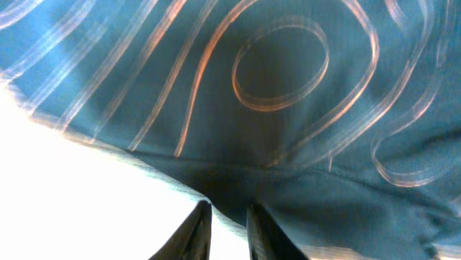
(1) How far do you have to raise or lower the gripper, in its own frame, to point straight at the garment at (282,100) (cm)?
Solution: up 4.3 cm
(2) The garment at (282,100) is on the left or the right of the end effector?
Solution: right
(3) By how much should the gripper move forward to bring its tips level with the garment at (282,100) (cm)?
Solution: 1.6 cm
